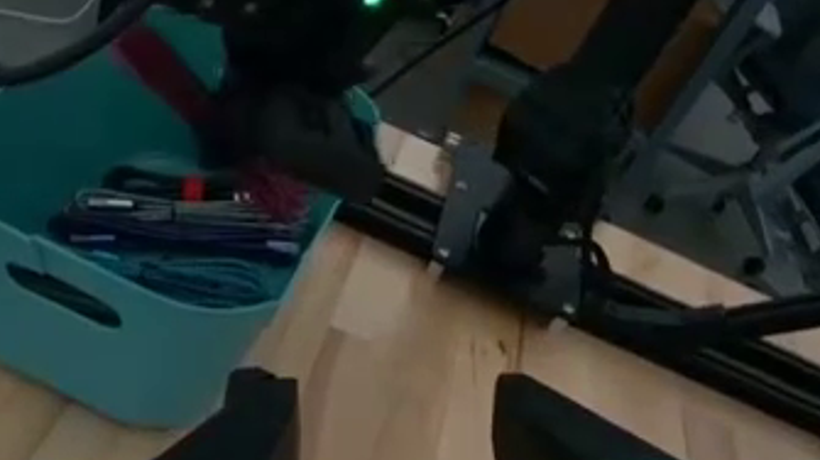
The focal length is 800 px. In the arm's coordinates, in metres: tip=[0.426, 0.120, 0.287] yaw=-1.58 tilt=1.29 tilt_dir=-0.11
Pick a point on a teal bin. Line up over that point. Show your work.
Teal bin: pixel (128, 348)
Where the gripper would land: below the image
Offset right in the image ≈ -0.053 m
Offset up in the image ≈ 0.213 m
Image right, in the arm's axes = (cos(yaw), sin(yaw)) = (cos(-1.58), sin(-1.58)) = (-0.009, -1.000)
Image up, in the arm's axes = (-sin(yaw), cos(yaw)) = (1.000, -0.009)
Move = offset right * image right + offset up * image up = -0.053 * (-0.009, -1.000) + 0.213 * (1.000, -0.009) = (0.213, 0.051) m
New position = tip + move = (0.426, 0.120) + (0.213, 0.051) = (0.639, 0.171) m
Distance to move = sqrt(0.213^2 + 0.051^2) = 0.219 m
Already lined up (within 0.02 m)? 0.219 >= 0.02, so no
